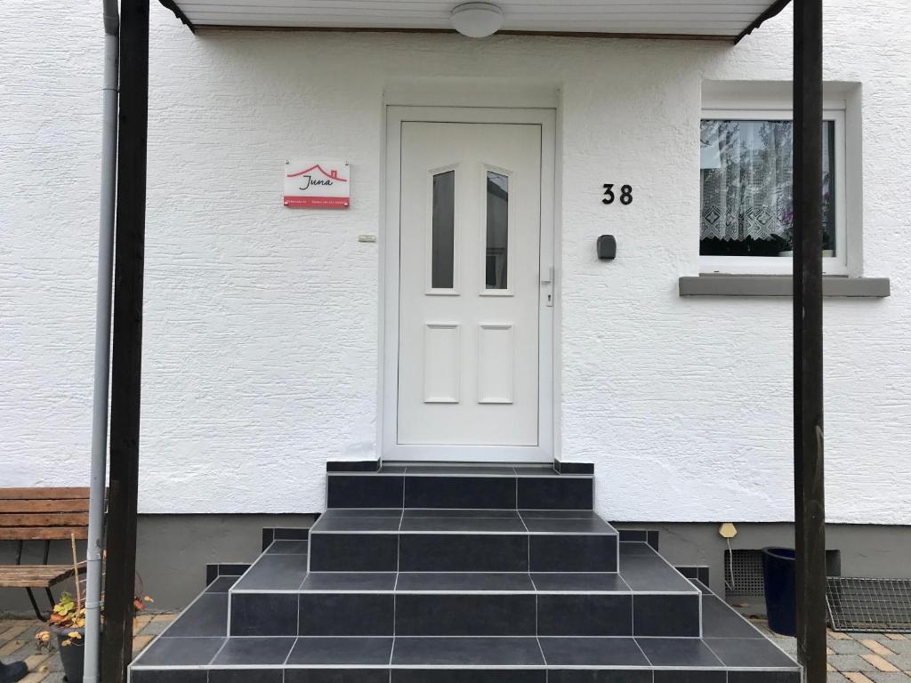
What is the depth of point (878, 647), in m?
3.525
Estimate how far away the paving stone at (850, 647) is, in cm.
352.1
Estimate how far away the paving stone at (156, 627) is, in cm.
364.6
